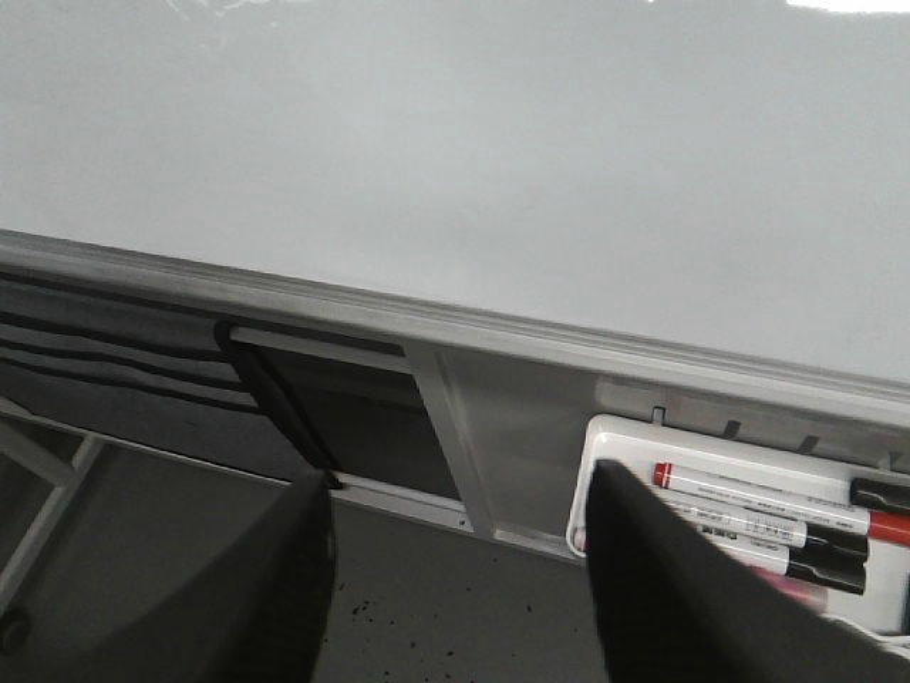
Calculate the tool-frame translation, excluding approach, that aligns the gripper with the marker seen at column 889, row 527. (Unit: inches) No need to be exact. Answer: 9 in to the right; 6 in down
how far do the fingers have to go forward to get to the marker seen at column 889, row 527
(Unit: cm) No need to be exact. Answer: 21 cm
